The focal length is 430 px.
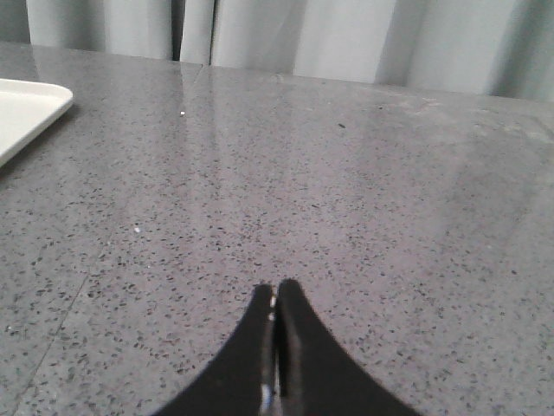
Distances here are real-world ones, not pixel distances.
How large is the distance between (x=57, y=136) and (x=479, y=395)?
13.10 inches

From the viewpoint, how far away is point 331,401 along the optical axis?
63 millimetres

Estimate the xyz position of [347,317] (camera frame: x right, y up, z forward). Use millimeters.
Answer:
(36, -58, 209)

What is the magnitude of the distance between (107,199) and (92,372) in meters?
0.129

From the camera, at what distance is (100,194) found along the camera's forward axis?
27.7 cm

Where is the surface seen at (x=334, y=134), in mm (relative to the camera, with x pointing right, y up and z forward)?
(59, 62, 419)

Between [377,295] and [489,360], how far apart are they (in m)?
0.057

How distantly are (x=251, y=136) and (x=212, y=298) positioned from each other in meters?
0.211

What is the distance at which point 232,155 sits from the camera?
13.81 inches

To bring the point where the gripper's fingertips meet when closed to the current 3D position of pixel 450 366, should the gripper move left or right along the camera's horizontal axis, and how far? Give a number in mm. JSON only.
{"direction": "right", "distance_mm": 75}

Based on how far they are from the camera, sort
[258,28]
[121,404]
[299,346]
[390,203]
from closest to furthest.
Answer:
[299,346] < [121,404] < [390,203] < [258,28]

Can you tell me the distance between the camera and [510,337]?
0.210 metres

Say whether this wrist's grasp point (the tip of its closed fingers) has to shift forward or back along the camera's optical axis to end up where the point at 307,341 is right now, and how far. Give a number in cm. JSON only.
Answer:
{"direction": "back", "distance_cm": 3.5}

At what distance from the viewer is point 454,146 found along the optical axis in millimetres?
431

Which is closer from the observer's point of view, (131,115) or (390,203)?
(390,203)

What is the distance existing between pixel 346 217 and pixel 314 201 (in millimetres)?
27

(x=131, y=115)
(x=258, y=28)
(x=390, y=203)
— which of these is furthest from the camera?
(x=258, y=28)

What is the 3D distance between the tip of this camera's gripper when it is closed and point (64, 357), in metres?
0.108

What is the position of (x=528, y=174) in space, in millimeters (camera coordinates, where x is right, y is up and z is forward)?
(230, 21, 389)

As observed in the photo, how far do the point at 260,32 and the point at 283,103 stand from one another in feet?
0.531

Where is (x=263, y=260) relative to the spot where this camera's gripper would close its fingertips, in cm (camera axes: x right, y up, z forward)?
(-0.9, -0.3, 12.2)

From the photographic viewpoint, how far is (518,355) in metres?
0.201

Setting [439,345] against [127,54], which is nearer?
[439,345]

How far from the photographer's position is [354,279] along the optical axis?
0.234 meters

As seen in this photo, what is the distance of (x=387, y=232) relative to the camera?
27.8 centimetres

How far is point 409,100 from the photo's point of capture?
559 millimetres

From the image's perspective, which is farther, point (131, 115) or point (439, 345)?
point (131, 115)
